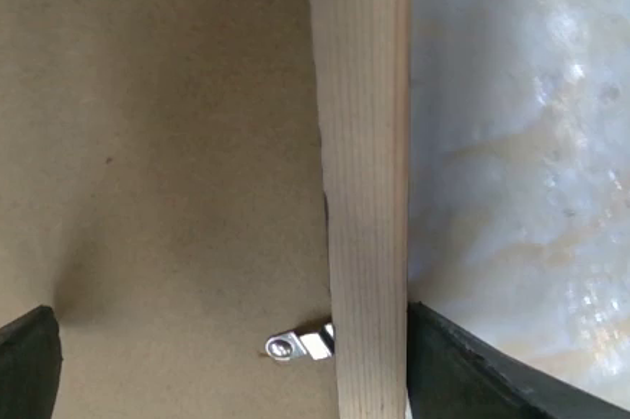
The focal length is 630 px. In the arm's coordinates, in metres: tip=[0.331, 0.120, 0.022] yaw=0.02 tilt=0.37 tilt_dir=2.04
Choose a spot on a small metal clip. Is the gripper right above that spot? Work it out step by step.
Small metal clip: pixel (307, 340)
Where the gripper would land: (230, 314)
Offset right in the image ~ 0.019 m
Offset up in the image ~ -0.005 m
Image right, in the arm's axes = (cos(yaw), sin(yaw)) = (cos(0.02), sin(0.02)) = (1.000, 0.020)
Image up, in the arm's axes = (-sin(yaw), cos(yaw)) = (-0.020, 1.000)
Move = offset right * image right + offset up * image up = 0.019 * (1.000, 0.020) + (-0.005) * (-0.020, 1.000) = (0.019, -0.005) m
New position = tip + move = (0.331, 0.120) + (0.019, -0.005) = (0.350, 0.115) m
Length of the move = sqrt(0.019**2 + (-0.005)**2) = 0.01965 m
Lined up (within 0.02 m)? 0.01965 < 0.02, so yes
